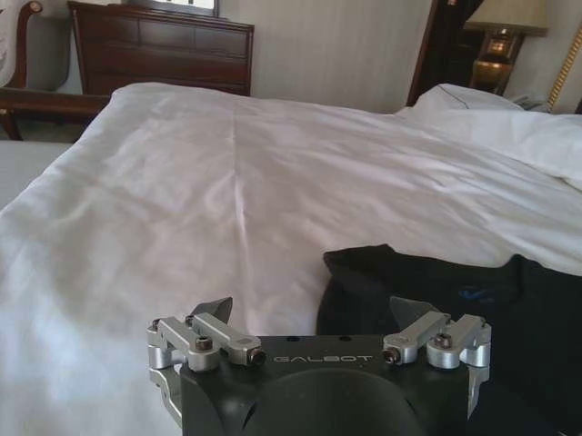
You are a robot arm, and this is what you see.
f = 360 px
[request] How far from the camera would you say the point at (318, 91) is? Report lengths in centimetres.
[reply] 325.0 cm.
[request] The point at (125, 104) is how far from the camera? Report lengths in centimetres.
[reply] 95.3 cm.
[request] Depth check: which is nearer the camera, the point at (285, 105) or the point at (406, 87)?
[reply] The point at (285, 105).
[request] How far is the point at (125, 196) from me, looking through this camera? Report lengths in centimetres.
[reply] 48.6 cm.
